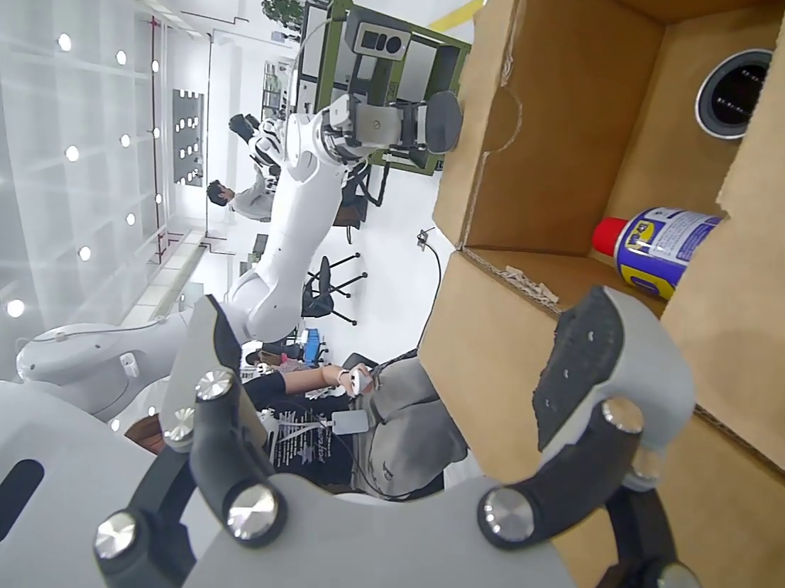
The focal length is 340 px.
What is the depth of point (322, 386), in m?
1.194
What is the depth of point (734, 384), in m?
0.115
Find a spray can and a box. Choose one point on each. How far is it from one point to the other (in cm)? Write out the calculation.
Spray can: pixel (653, 247), depth ≈ 23.1 cm
Box: pixel (599, 39), depth ≈ 26.8 cm
Offset in the image plane ≈ 18.2 cm
Depth offset = 26.8 - 23.1 = 3.7 cm
Distance = √(offset in the image plane² + depth offset²) = √(18.2² + 3.7²) = 18.6 cm
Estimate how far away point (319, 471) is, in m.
1.007
